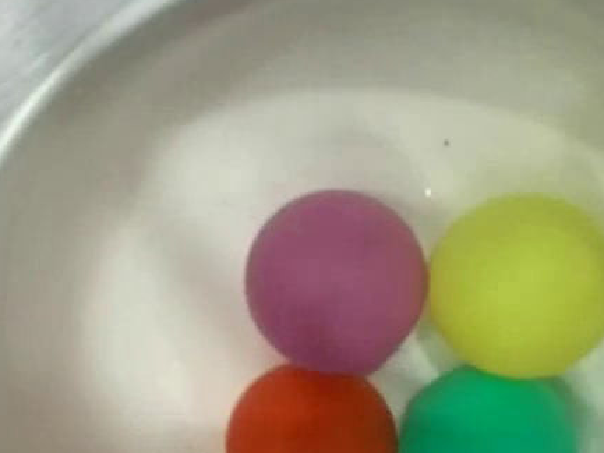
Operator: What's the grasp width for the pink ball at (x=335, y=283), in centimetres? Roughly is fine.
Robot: roughly 4 cm
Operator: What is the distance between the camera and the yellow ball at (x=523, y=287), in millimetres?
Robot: roughly 209 mm
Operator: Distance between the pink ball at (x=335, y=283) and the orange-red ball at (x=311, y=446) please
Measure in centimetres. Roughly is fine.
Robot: roughly 4 cm
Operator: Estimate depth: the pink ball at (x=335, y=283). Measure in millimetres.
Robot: roughly 213 mm
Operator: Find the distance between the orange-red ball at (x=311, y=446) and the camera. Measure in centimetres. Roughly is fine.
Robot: roughly 23 cm
